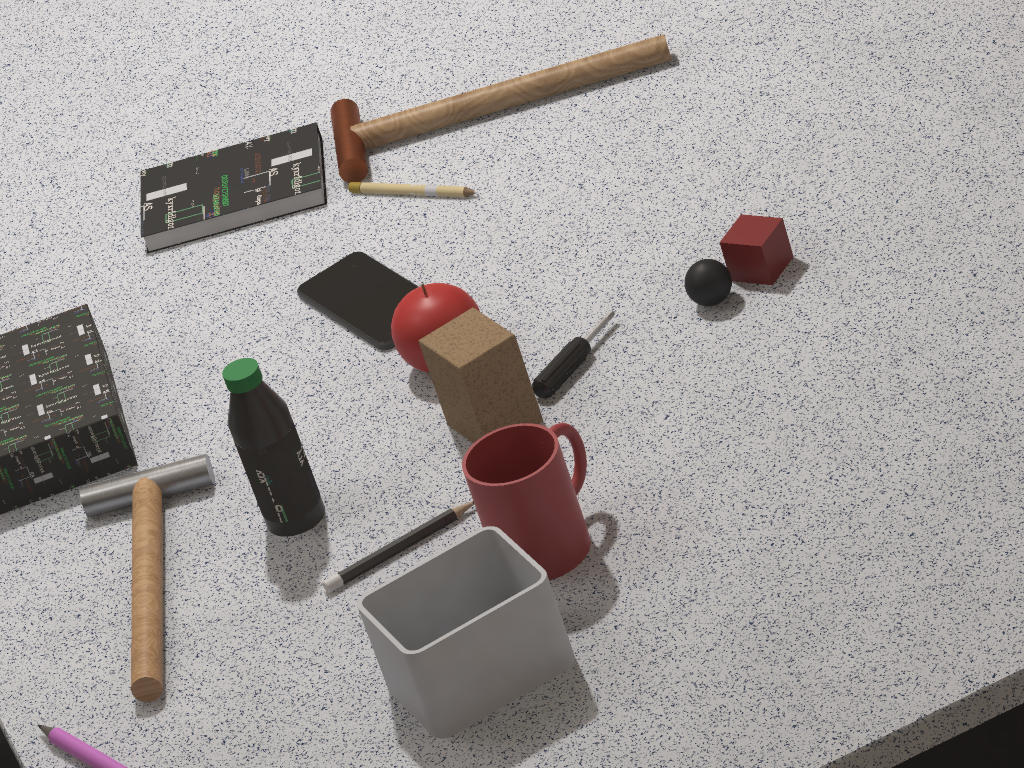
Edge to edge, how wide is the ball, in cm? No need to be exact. 4
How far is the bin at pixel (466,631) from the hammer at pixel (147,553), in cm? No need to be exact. 39
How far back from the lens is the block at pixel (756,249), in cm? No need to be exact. 361
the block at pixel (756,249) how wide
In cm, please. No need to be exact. 6
